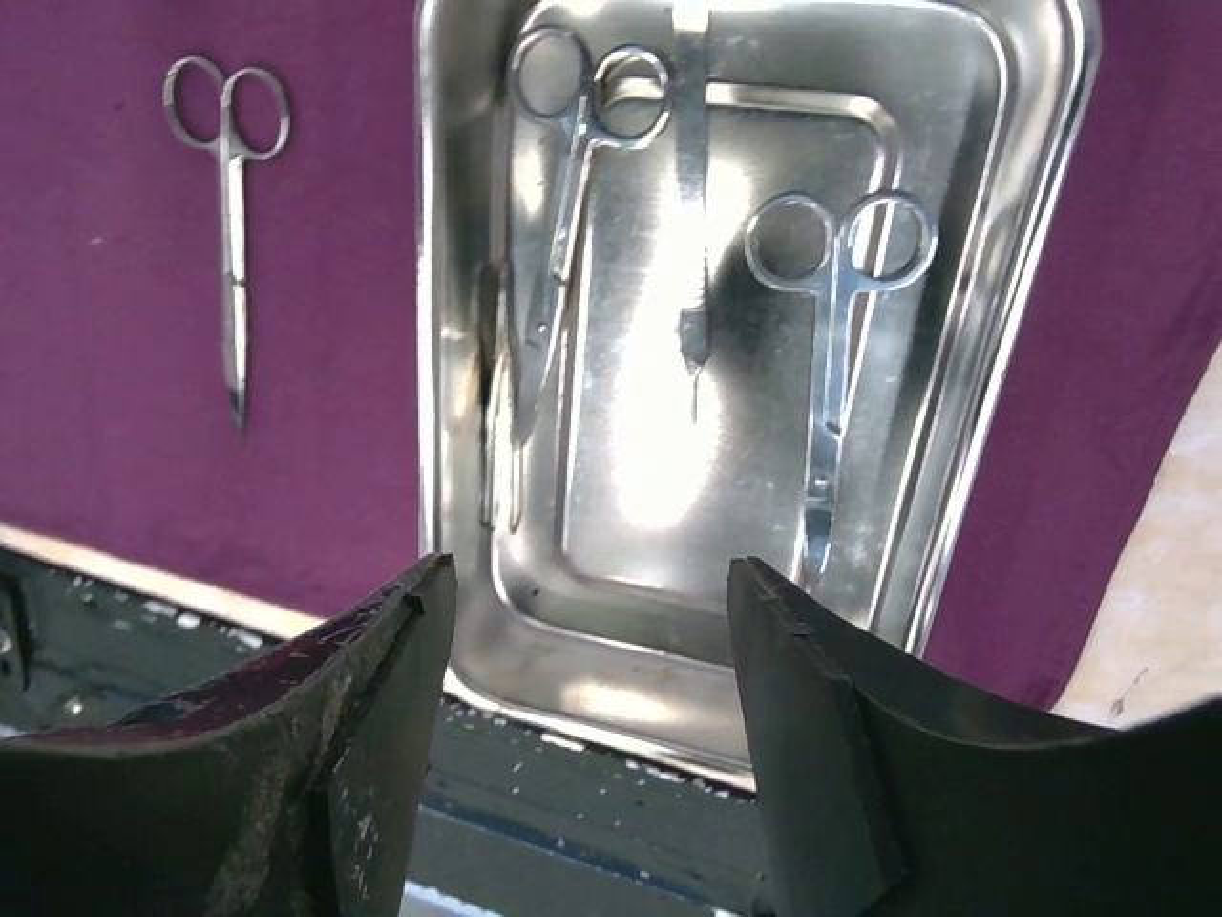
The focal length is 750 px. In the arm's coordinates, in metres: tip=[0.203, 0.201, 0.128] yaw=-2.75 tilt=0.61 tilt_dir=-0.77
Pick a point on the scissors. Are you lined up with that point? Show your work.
Scissors: pixel (231, 151)
Where the gripper would land if lowered straight down: (685, 421)
Gap right in the picture ≈ -0.165 m
Gap up in the picture ≈ 0.087 m
Picture right, in the arm's axes = (cos(yaw), sin(yaw)) = (cos(-2.75), sin(-2.75)) = (-0.924, -0.382)
Picture up, in the arm's axes = (-sin(yaw), cos(yaw)) = (0.382, -0.924)
Move = gap right · picture right + gap up · picture up = -0.165 · (-0.924, -0.382) + 0.087 · (0.382, -0.924) = (0.186, -0.017) m
Target = tip + move = (0.203, 0.201) + (0.186, -0.017) = (0.389, 0.184) m
Distance to move = √(0.186² + (-0.017)²) = 0.187 m
Lined up (within 0.02 m)? 0.187 ≥ 0.02, so no
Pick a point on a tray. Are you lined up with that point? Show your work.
Tray: pixel (592, 511)
Where the gripper would land if lowered straight down: (685, 421)
Gap right in the picture ≈ -0.033 m
Gap up in the picture ≈ -0.037 m
Picture right, in the arm's axes = (cos(yaw), sin(yaw)) = (cos(-2.75), sin(-2.75)) = (-0.924, -0.382)
Picture up, in the arm's axes = (-sin(yaw), cos(yaw)) = (0.382, -0.924)
Move = gap right · picture right + gap up · picture up = -0.033 · (-0.924, -0.382) + (-0.037) · (0.382, -0.924) = (0.016, 0.047) m
Target = tip + move = (0.203, 0.201) + (0.016, 0.047) = (0.219, 0.248) m
Distance to move = √(0.016² + 0.047²) = 0.050 m
Lined up (within 0.02 m)? 0.050 ≥ 0.02, so no
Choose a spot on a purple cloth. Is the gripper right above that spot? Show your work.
Purple cloth: pixel (125, 459)
Where the gripper would land if lowered straight down: (685, 421)
Gap right in the picture ≈ -0.248 m
Gap up in the picture ≈ -0.037 m
Picture right, in the arm's axes = (cos(yaw), sin(yaw)) = (cos(-2.75), sin(-2.75)) = (-0.924, -0.382)
Picture up, in the arm's axes = (-sin(yaw), cos(yaw)) = (0.382, -0.924)
Move = gap right · picture right + gap up · picture up = -0.248 · (-0.924, -0.382) + (-0.037) · (0.382, -0.924) = (0.215, 0.129) m
Target = tip + move = (0.203, 0.201) + (0.215, 0.129) = (0.418, 0.330) m
Distance to move = √(0.215² + 0.129²) = 0.251 m
Lined up (within 0.02 m)? 0.251 ≥ 0.02, so no
